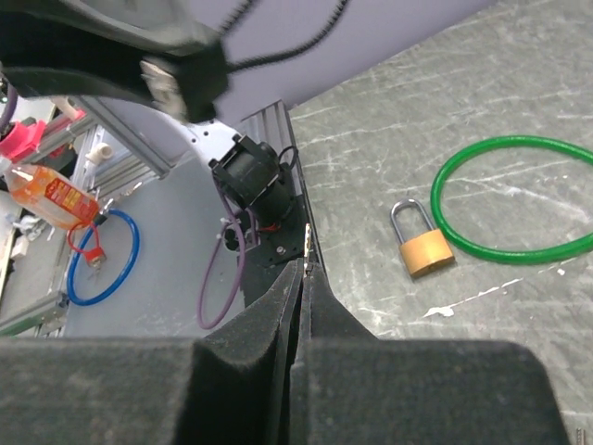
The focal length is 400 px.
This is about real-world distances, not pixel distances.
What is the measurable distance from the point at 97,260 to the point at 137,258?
9.8 centimetres

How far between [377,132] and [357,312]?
313 mm

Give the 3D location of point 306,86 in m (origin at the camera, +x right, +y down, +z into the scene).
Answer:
(0.021, -0.277, 0.820)

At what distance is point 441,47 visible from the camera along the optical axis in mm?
702

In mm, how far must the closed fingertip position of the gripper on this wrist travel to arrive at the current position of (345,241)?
422

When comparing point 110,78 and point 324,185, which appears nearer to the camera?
point 110,78

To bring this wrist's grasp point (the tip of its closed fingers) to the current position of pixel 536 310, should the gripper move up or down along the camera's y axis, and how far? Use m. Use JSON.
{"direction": "down", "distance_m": 0.073}

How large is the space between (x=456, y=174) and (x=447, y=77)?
21.2 centimetres

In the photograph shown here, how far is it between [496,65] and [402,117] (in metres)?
0.166

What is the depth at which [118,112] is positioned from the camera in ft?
2.628

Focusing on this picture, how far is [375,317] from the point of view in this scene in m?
0.482

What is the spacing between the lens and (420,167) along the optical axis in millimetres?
575

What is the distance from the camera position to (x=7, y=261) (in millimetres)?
2643

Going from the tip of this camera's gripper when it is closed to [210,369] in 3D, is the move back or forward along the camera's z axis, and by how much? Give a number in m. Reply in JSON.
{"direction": "back", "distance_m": 0.110}

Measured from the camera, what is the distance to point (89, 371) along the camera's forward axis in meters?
0.033

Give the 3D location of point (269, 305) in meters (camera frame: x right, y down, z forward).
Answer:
(-0.007, 0.020, 0.100)

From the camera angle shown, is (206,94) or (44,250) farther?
(44,250)

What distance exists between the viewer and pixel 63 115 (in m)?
1.335

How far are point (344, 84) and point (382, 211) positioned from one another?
330 millimetres

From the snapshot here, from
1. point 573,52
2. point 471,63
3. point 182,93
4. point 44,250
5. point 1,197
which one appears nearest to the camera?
point 182,93

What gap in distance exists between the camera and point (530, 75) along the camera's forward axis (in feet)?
1.882

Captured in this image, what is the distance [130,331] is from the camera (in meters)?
0.666

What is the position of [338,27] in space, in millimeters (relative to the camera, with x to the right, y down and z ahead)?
(79, -361, 736)

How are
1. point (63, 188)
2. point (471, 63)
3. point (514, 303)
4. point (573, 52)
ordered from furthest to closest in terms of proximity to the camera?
point (63, 188) > point (471, 63) > point (573, 52) > point (514, 303)

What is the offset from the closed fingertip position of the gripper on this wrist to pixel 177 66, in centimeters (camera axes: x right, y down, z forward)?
(-5.1, -8.1, 1.6)

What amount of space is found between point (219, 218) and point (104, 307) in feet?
0.851
